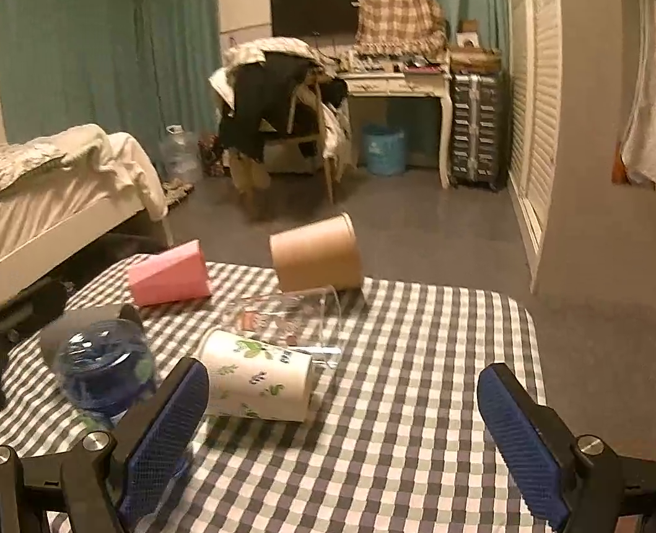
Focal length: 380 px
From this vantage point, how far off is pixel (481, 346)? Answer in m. 0.338
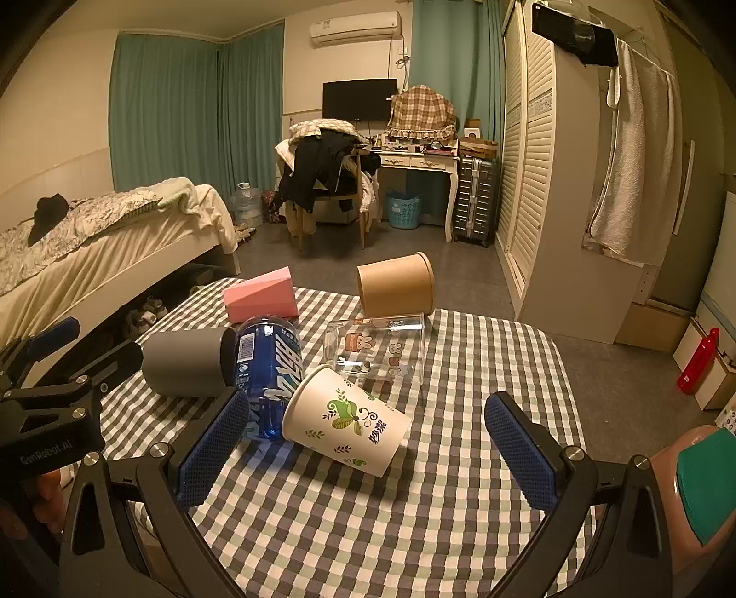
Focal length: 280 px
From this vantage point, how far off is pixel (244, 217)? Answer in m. 2.479
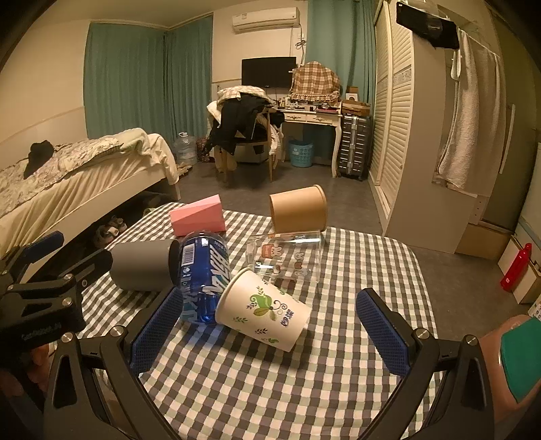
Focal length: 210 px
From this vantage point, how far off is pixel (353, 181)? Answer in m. 2.120
